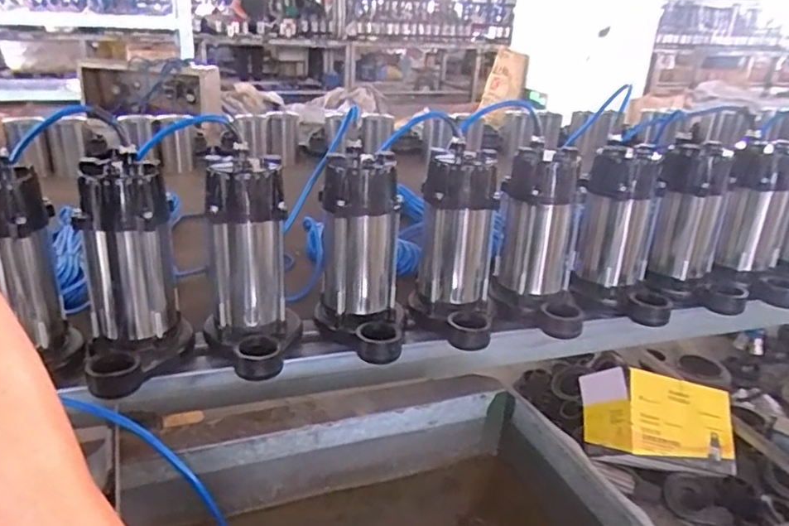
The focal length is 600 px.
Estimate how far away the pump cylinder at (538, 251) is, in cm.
82.7
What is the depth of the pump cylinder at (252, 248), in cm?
70.7
